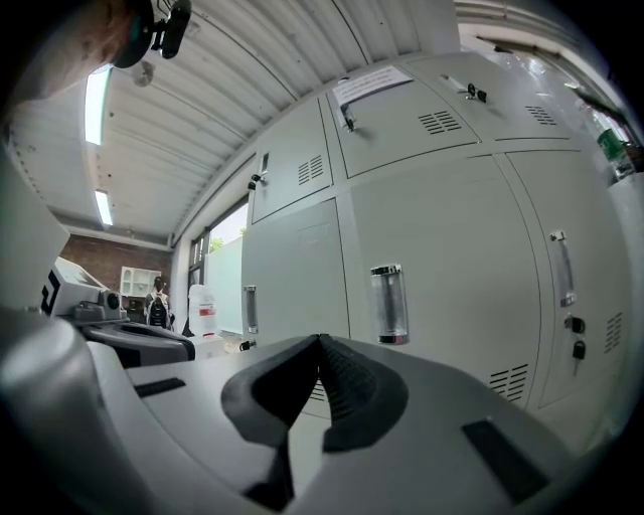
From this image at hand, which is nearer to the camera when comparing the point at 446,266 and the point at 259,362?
the point at 259,362

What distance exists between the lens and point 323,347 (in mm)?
101

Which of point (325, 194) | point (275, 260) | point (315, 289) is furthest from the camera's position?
point (275, 260)

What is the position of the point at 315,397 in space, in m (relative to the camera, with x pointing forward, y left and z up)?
(0.224, 0.011, -0.256)

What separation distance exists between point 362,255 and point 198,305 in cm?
146.2

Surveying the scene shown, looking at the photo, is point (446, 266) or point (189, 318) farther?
point (189, 318)

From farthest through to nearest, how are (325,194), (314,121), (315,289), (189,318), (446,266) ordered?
(189,318)
(314,121)
(325,194)
(315,289)
(446,266)

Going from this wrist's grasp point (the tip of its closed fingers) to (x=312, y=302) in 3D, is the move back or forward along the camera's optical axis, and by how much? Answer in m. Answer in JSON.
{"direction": "forward", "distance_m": 0.153}

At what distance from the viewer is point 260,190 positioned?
1.362 feet

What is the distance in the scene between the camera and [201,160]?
1.456m

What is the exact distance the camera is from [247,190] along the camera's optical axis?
1811 mm

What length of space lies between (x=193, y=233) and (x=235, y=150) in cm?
222.2

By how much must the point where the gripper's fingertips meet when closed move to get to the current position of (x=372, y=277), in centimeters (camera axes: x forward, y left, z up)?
(11.1, -8.3, 2.7)

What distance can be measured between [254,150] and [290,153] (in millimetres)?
1456

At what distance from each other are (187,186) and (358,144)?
2.814m

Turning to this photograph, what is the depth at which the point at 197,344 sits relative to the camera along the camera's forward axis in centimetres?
89.0

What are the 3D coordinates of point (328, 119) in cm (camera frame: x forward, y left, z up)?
(32.3, -2.0, 37.9)

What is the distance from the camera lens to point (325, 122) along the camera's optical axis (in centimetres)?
32.7

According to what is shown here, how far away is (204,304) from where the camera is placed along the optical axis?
1.105 m

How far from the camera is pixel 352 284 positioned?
0.232m

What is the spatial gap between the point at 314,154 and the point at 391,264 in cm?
30.9

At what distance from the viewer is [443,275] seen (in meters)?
0.167

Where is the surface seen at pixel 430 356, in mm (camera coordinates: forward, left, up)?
(156, -144, -129)

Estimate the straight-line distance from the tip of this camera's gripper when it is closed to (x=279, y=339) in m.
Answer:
0.214

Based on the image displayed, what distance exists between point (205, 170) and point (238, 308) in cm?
193.1

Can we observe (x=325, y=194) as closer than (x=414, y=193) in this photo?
No

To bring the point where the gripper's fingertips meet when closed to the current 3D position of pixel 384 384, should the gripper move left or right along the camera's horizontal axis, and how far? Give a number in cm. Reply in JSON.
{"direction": "right", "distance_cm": 3.1}
